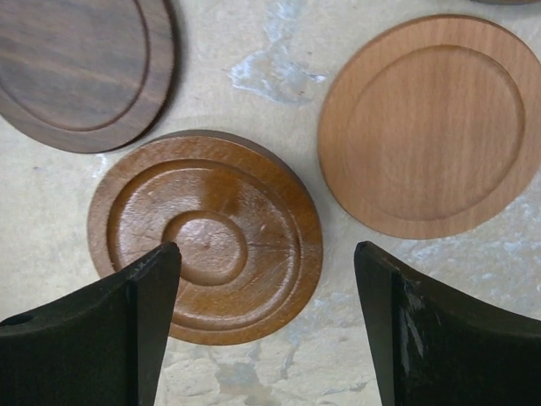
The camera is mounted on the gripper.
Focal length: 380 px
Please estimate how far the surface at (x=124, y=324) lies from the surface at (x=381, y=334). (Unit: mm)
74 mm
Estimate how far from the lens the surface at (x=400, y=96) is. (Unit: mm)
147 mm
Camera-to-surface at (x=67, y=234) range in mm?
190 mm
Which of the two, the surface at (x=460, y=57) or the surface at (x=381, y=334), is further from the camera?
the surface at (x=460, y=57)
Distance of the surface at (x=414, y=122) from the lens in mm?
150 mm
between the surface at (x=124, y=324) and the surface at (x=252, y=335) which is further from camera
the surface at (x=252, y=335)
